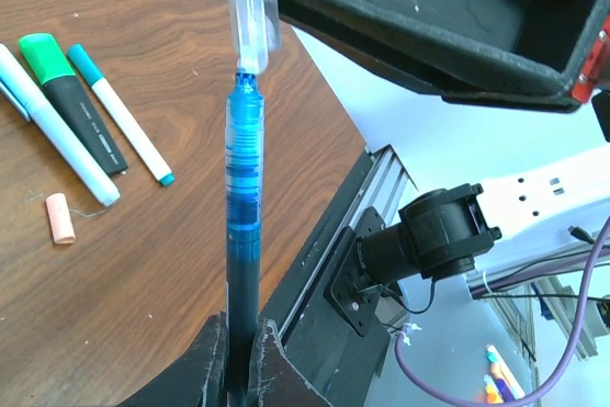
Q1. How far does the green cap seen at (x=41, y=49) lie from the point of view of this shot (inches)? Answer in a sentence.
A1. The green cap seen at (x=41, y=49) is at a depth of 11.3 inches.

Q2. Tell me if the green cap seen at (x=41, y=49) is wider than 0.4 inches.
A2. Yes.

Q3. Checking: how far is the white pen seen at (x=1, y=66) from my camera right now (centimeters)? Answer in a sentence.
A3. The camera is separated from the white pen seen at (x=1, y=66) by 26.0 centimeters.

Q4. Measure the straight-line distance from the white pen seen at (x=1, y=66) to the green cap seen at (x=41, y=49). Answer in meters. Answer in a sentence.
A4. The vector from the white pen seen at (x=1, y=66) to the green cap seen at (x=41, y=49) has a length of 0.037 meters.

